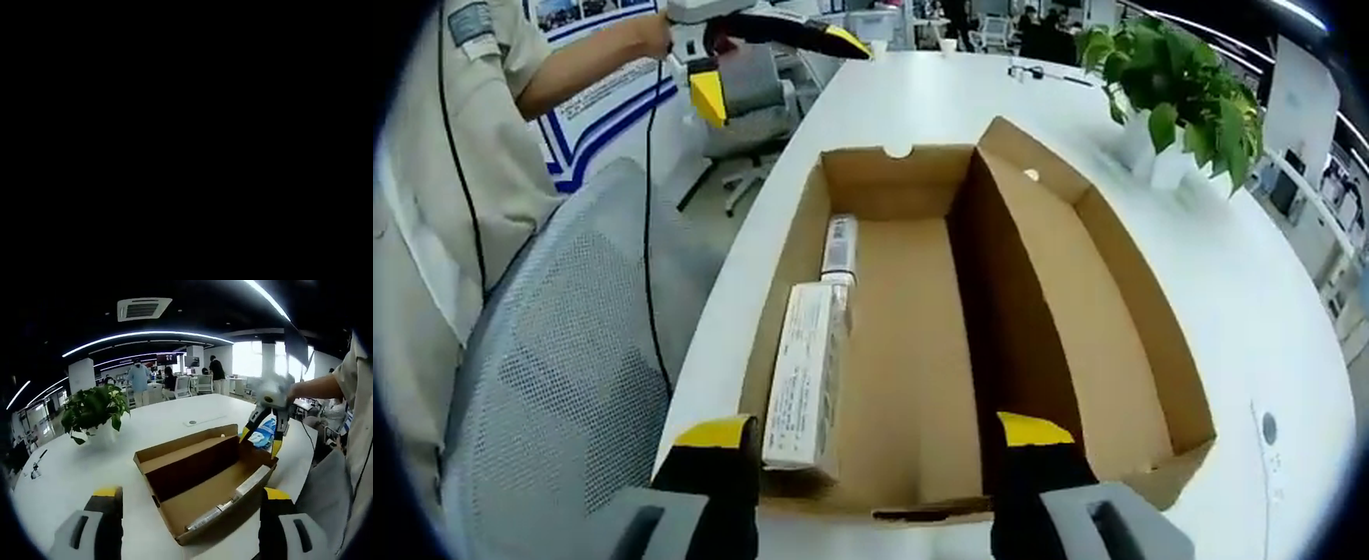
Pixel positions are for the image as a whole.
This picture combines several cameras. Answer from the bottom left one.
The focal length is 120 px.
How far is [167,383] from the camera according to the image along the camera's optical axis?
2.668 meters

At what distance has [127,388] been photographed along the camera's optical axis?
2.552 m

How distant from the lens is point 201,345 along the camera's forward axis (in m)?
5.274

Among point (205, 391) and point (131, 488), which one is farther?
point (205, 391)

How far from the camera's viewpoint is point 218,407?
0.916 meters

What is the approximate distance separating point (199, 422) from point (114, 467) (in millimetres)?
483

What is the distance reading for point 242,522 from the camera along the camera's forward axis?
202mm

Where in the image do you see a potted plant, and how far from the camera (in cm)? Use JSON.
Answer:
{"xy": [93, 411], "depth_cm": 34.5}

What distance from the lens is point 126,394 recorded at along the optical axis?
2.634 meters

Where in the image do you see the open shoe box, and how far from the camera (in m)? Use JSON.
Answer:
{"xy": [204, 484], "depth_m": 0.311}

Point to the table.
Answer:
[70, 467]

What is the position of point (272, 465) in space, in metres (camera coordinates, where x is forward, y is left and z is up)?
(0.268, -0.212, -0.088)

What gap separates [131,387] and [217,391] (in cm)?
244.9

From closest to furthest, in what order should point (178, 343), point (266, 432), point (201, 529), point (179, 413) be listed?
1. point (201, 529)
2. point (266, 432)
3. point (179, 413)
4. point (178, 343)

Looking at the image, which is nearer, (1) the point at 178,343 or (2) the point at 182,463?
(2) the point at 182,463

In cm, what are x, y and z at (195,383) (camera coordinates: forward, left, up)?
(339.8, -7.3, 143.4)

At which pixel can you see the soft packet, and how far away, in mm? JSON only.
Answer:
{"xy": [262, 432], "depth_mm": 469}

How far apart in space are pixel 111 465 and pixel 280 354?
17.015 ft

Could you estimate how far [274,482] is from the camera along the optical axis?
28.3 cm

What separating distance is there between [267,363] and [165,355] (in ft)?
11.970

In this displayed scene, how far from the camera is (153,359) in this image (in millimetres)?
5614
